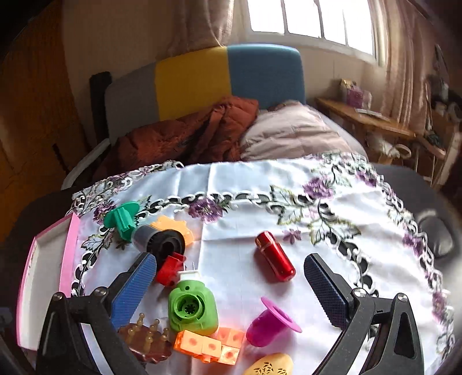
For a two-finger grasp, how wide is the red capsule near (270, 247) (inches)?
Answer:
Just about 0.9 in.
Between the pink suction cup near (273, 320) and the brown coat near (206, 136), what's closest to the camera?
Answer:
The pink suction cup is nearer the lens.
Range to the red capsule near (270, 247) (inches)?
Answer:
I'd estimate 8.3 in.
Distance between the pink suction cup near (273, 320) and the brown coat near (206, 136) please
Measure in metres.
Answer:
About 0.561 m.
